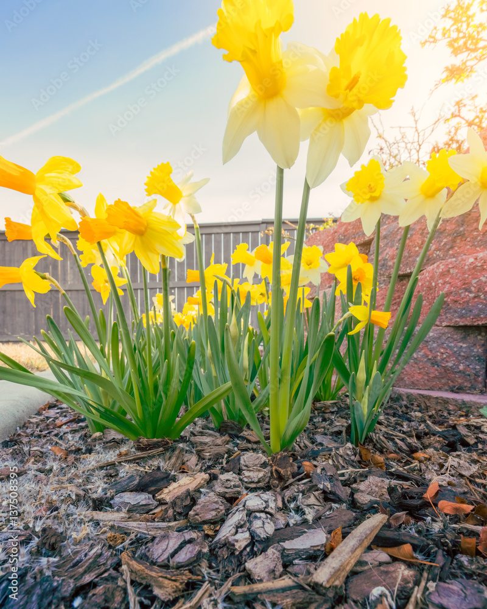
Prompt: Give the depth of the white daffodil petal seen at (280,131) relative to the camera. Measure in centimeters. Roughly is fine.
Response: 25 cm

Prompt: I'd like the real length of the daffodil seen at (353,93), please. Measure in centimeters. Roughly is fine.
Response: 11 cm

Prompt: Of the two, the daffodil seen at (353,93) and the green stem seen at (276,314), which is closest to the camera?
Response: The daffodil

Prompt: Need to know how long the green stem seen at (276,314) is before moving on. Measure in centimeters. Roughly is fine.
Response: 23 cm

Prompt: How far apart, point to point, are the daffodil seen at (353,93) and the wood chip seen at (347,554) (centimeters)? Roughly is fine.
Response: 28 cm

Prompt: Please tell me the depth of the wood chip seen at (347,554) as seen from the camera. Measure in centimeters. Roughly is fine.
Response: 24 cm

